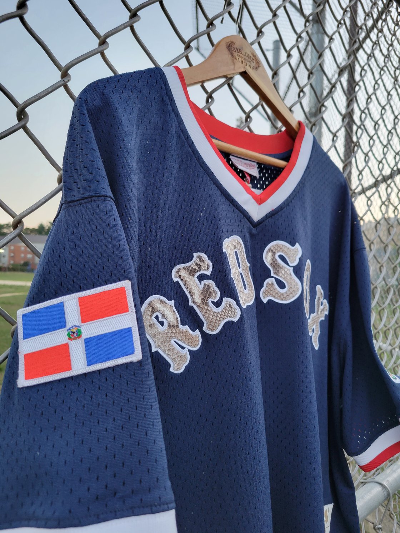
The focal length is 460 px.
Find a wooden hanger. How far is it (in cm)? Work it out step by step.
Location: (254, 75)
Edges: (216, 44), (287, 163)
Size in the image = sqrt((287 - 216)**2 + (163 - 44)**2) = 139 px
Actual size ~ 17.1 cm
Distance = focal length * actual size / size in the image = 460 * 17.1 / 139 = 56.6 cm
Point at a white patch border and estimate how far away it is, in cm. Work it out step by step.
Location: (87, 368)
Edges: (19, 361), (135, 313)
Size in the image = sqrt((135 - 19)**2 + (361 - 313)**2) = 126 px
Actual size ~ 10.3 cm
Distance = focal length * actual size / size in the image = 460 * 10.3 / 126 = 37.6 cm
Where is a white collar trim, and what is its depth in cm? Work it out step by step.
Location: (220, 167)
Edges: (163, 71), (285, 199)
Size in the image = sqrt((285 - 163)**2 + (199 - 71)**2) = 177 px
Actual size ~ 19.9 cm
Distance = focal length * actual size / size in the image = 460 * 19.9 / 177 = 51.7 cm
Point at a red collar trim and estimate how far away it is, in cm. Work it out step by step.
Location: (247, 144)
Edges: (173, 67), (289, 172)
Size in the image = sqrt((289 - 173)**2 + (172 - 67)**2) = 156 px
Actual size ~ 20.2 cm
Distance = focal length * actual size / size in the image = 460 * 20.2 / 156 = 59.6 cm
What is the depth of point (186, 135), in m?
0.492
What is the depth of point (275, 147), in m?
0.627
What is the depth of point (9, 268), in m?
0.495
